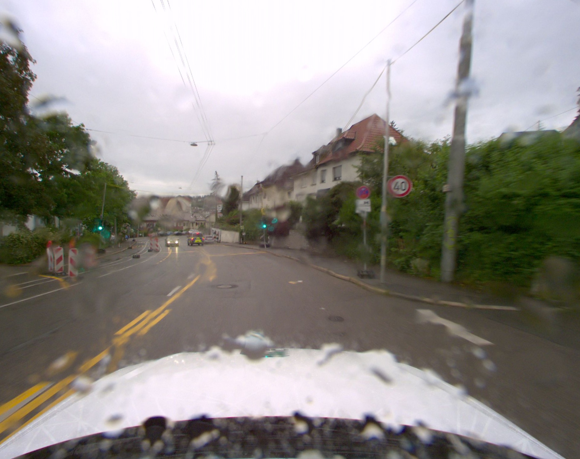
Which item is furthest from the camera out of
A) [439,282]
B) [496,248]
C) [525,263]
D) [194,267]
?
[194,267]

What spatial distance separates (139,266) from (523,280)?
15.4 metres

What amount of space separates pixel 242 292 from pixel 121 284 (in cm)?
435

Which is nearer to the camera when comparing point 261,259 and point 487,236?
point 487,236

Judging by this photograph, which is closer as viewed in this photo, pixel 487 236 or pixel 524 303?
pixel 524 303

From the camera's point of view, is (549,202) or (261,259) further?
(261,259)

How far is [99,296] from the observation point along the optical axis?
7315 millimetres

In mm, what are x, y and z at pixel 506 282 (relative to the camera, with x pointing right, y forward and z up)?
(4911, 7362, -1214)

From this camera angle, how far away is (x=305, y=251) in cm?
2324

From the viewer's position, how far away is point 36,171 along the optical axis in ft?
67.0

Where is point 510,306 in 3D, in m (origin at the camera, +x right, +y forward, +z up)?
(4.10, 6.03, -1.43)

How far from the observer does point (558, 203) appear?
6.37 meters

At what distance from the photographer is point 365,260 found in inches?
569

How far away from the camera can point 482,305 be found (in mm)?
6125

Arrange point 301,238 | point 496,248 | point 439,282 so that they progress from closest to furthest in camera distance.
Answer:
point 496,248 < point 439,282 < point 301,238

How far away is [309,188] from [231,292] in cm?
2858

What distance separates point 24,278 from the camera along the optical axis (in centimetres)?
1083

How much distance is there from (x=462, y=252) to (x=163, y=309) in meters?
7.98

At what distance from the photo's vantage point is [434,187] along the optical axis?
12044mm

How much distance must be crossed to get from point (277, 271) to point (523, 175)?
8.16 metres

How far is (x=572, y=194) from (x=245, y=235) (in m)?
37.1

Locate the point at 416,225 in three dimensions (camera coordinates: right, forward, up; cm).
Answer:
(528, 1325, 13)

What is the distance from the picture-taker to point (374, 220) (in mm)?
13633
